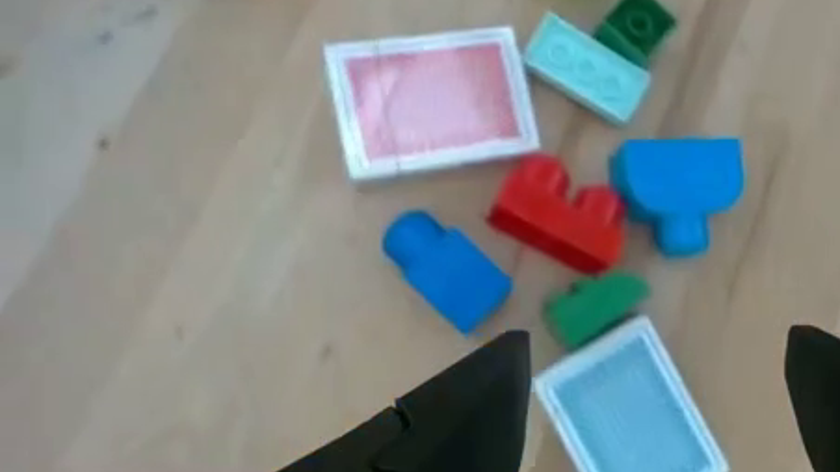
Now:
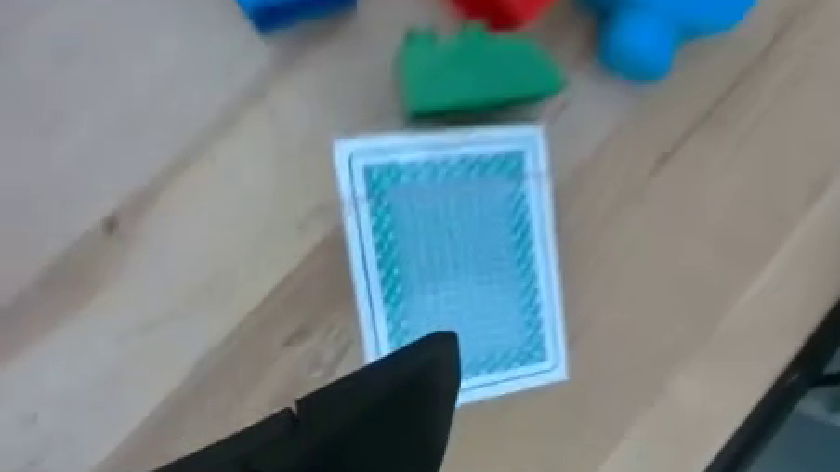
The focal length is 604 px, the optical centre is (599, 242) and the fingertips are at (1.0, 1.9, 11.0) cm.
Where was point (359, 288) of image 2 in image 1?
[581, 469]
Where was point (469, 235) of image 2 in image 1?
[629, 402]
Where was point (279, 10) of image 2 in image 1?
[480, 321]
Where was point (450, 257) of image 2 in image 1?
[625, 422]
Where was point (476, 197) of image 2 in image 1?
[624, 376]
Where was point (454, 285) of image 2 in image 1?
[634, 439]
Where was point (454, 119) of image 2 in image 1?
[593, 336]
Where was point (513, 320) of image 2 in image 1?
[678, 443]
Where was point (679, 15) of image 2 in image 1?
[698, 209]
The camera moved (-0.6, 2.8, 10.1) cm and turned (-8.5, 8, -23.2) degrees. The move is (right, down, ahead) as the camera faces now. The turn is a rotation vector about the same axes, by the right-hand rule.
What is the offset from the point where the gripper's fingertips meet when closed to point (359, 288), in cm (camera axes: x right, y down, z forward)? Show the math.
Same point in image 1: (581, 469)
Lens distortion: small
Without the rotation = (581, 469) rotated by (8.5, -8, 23.2) degrees = (431, 336)
Parallax in x = 431 - 359 = 72 px
Pixels from centre = 431 - 599 = -168 px
Depth = (focal length * move right - pixels from centre * move ahead) / parallax = (604 * (-0.6) - (-168) * 10.1) / 72 = (-362.4 - (-1696.8)) / 72 = 1334.4 / 72 = 18.5 cm
Right of the camera = (x - centre x) * depth / focal length = (359 - 599) * 18.5 / 604 = -7.4 cm
Down from the camera = (y - centre y) * depth / focal length = (288 - 242) * 18.5 / 604 = 1.4 cm
From the fingertips = (right, down, depth) - fingertips = (-7.4, 1.4, 18.5) - (1.0, 1.9, 11.0) = (-8.4, -0.5, 7.5) cm
Between the fingers? no
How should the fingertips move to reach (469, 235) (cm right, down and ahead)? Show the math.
Same point in image 1: (629, 402)
Lens distortion: small
Without the rotation = (629, 402) rotated by (8.5, -8, 23.2) degrees = (500, 294)
Parallax in y = 294 - 235 = 59 px
Pixels from centre = 294 - 242 = 52 px
Depth = (focal length * move down - pixels from centre * move ahead) / parallax = (604 * 2.8 - 52 * 10.1) / 59 = (1691.2 - 525.2) / 59 = 1166 / 59 = 19.8 cm
Right of the camera = (x - centre x) * depth / focal length = (469 - 599) * 19.8 / 604 = -4.3 cm
Down from the camera = (y - centre y) * depth / focal length = (235 - 242) * 19.8 / 604 = -0.2 cm
From the fingertips = (right, down, depth) - fingertips = (-4.3, -0.2, 19.8) - (1.0, 1.9, 11.0) = (-5.3, -2.1, 8.8) cm
Between the fingers? no
